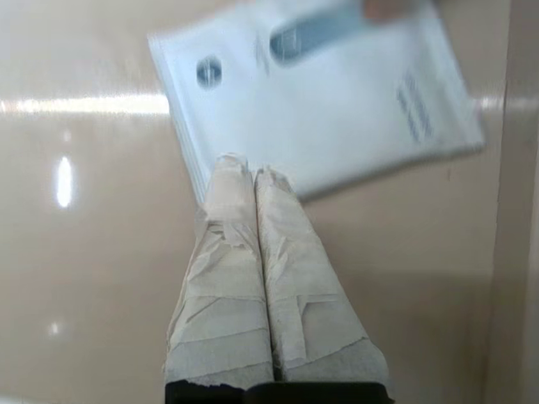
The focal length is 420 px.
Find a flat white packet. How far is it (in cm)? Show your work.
Location: (318, 93)
Edges: (176, 128), (450, 44)
Size in the image = √((450 - 176)² + (128 - 44)²) = 287 px
Actual size ≈ 12.3 cm
Depth = focal length × actual size / size in the image = 420 × 12.3 / 287 = 18.0 cm
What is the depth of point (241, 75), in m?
0.192
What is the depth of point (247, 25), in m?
0.193
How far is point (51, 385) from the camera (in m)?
0.222
